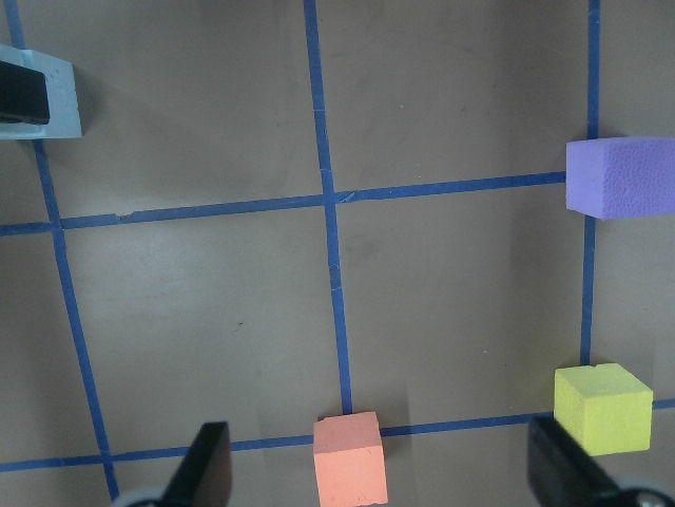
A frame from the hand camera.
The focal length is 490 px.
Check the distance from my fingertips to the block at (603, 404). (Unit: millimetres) 348 mm
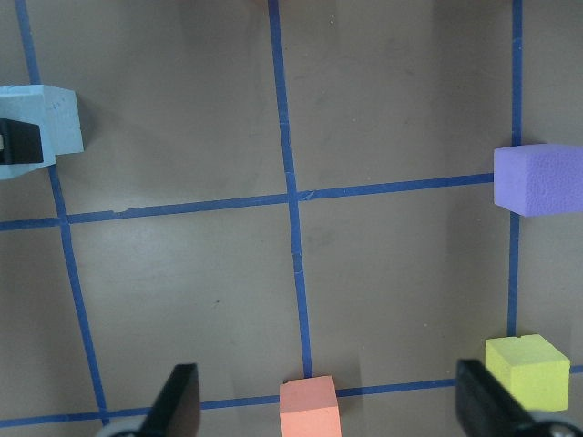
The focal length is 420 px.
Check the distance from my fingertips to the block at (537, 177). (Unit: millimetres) 318 mm
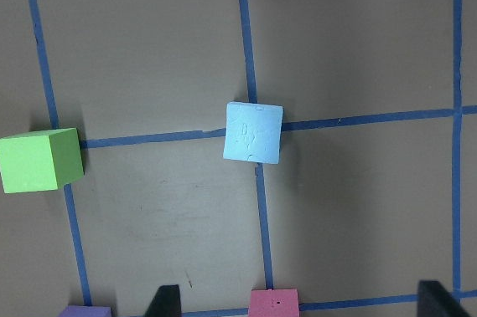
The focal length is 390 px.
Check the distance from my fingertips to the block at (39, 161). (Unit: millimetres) 358 mm
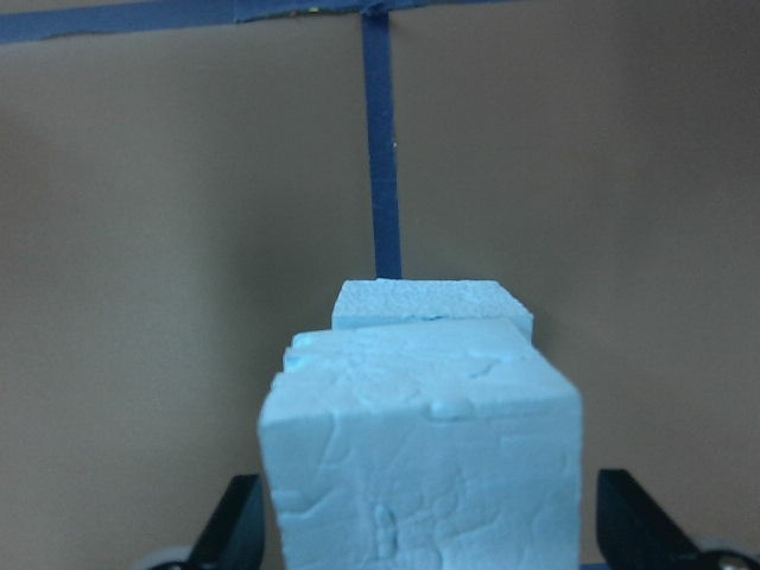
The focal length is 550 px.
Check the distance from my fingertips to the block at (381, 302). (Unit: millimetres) 57 mm
